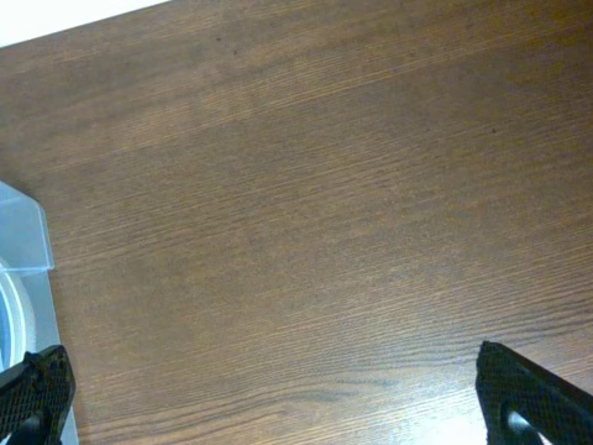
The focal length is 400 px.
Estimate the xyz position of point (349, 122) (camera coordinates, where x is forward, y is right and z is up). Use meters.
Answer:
(0.391, 0.050, 0.096)

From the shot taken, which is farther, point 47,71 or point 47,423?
point 47,71

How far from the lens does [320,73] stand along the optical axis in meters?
0.398

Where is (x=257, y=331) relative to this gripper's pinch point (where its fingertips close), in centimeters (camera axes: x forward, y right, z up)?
(26.3, -2.8, -6.3)

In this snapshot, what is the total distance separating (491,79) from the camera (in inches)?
15.89

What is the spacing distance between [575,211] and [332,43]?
277 mm

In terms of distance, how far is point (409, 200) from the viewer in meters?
0.381

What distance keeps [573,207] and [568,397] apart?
1.246 feet

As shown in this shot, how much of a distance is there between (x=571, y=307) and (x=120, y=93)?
0.466m

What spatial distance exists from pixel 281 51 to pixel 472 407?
372 millimetres

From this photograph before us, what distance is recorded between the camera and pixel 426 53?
1.331 ft

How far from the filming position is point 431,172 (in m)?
0.386

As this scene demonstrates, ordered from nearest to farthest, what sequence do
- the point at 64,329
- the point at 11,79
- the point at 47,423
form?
1. the point at 47,423
2. the point at 64,329
3. the point at 11,79

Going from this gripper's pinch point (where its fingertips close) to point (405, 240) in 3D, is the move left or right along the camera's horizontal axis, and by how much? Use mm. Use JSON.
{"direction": "right", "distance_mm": 107}

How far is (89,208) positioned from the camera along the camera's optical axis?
0.368 meters

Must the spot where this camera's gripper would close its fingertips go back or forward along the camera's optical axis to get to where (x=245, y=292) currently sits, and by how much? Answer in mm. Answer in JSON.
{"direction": "forward", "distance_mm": 268}

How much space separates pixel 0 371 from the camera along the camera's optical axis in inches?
9.97

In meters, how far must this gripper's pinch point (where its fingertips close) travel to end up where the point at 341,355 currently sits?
0.279

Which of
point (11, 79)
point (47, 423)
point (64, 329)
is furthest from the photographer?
point (11, 79)

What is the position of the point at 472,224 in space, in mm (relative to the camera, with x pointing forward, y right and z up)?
(380, 160, -2)

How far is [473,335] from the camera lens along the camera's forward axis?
364 mm

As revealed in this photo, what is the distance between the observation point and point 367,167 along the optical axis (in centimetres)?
38.5

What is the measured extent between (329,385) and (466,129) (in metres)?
0.270

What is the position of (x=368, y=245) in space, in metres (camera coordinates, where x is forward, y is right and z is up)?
(0.373, 0.065, -0.021)

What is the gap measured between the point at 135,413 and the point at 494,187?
38.5 cm

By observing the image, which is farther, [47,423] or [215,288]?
[215,288]
